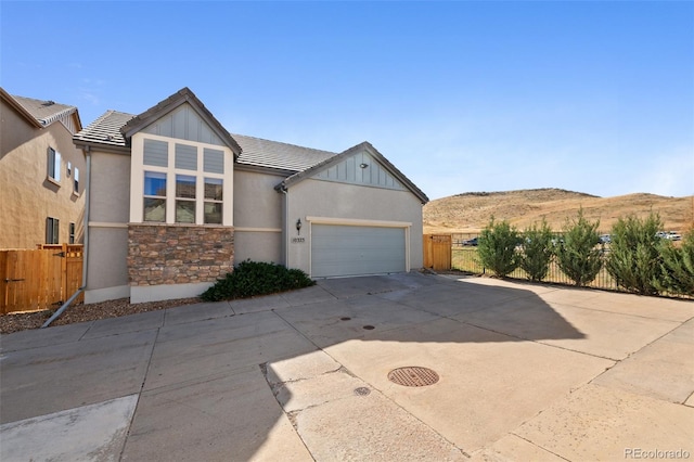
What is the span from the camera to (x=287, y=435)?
2.79m

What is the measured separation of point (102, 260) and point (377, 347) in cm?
883

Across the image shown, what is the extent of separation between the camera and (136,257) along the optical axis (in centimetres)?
830

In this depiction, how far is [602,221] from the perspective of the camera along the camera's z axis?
5103cm

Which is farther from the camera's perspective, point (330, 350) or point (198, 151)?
point (198, 151)

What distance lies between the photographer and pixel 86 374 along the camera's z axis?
4.34 meters

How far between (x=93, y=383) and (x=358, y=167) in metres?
10.5

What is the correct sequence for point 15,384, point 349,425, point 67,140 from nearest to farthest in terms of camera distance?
1. point 349,425
2. point 15,384
3. point 67,140

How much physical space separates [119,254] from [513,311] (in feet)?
37.5

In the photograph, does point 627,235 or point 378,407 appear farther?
point 627,235

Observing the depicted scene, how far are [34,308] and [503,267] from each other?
52.6ft

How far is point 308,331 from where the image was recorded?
5941 mm

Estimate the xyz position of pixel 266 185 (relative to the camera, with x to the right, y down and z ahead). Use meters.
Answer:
(-3.19, -1.78, 11.21)

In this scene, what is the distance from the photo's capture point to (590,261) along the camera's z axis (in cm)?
984

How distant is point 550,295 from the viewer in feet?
28.7

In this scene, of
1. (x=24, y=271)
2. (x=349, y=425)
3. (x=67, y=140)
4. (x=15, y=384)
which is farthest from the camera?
(x=67, y=140)

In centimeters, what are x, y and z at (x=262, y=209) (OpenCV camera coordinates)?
(-326, -82, 1103)

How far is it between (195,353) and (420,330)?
4262mm

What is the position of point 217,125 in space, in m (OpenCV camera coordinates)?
(-4.31, -3.52, 9.45)

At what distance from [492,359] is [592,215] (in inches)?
2796

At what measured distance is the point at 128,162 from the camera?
907 cm

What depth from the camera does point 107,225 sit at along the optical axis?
8672 millimetres

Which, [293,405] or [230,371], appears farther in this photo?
[230,371]
